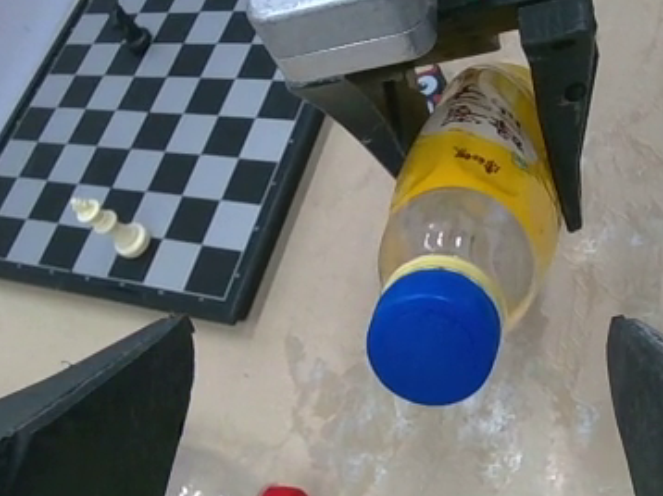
farther from lens, the blue cap or the chessboard: The chessboard
breadth of the blue cap: 2.8 centimeters
viewer distance to the orange-yellow bottle: 19.1 centimeters
